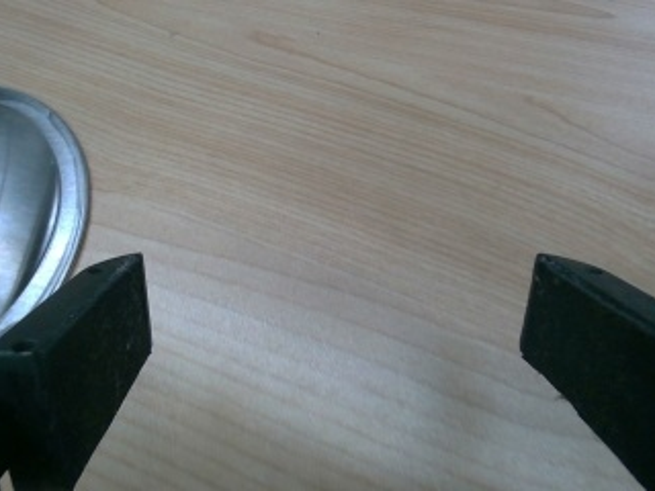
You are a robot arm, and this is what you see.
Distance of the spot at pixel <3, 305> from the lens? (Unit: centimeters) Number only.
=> 13.7
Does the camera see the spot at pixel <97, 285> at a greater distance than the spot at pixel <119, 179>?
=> No
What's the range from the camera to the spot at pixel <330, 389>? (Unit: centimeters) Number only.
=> 12.8
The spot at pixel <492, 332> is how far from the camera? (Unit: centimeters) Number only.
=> 13.5
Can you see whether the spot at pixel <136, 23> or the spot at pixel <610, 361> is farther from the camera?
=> spot at pixel <136, 23>
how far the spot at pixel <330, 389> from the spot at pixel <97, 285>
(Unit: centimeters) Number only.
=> 7.5
